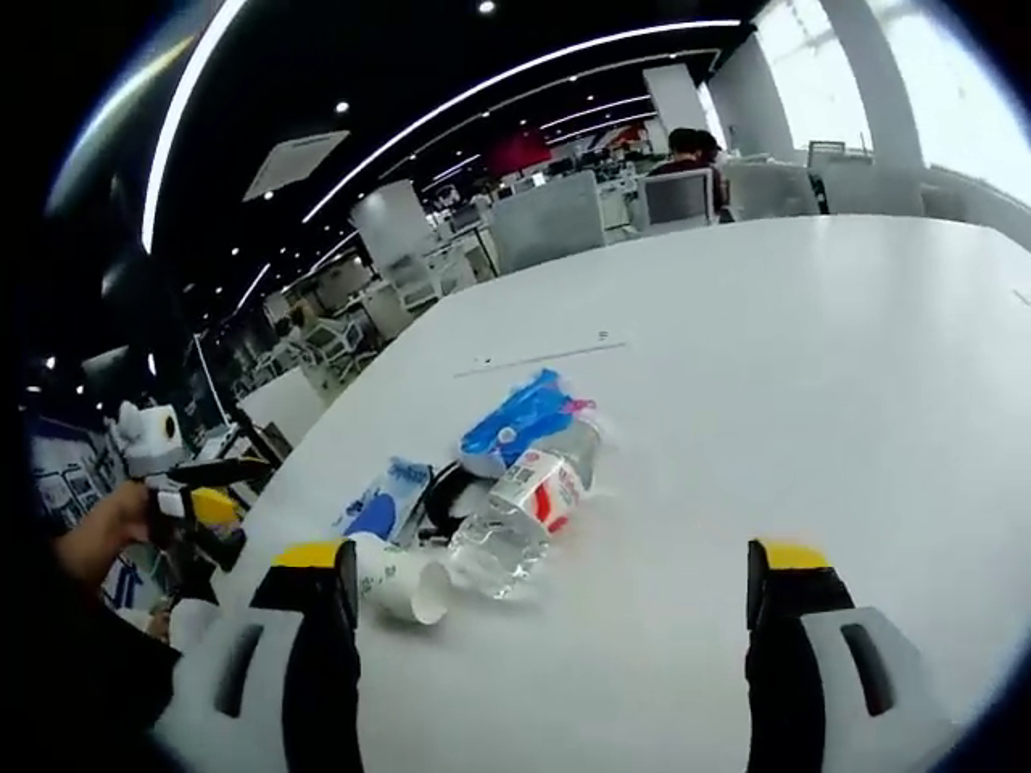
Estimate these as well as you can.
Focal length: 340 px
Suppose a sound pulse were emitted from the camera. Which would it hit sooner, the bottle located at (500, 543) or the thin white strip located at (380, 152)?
the bottle
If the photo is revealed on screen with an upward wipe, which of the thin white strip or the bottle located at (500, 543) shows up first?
the bottle
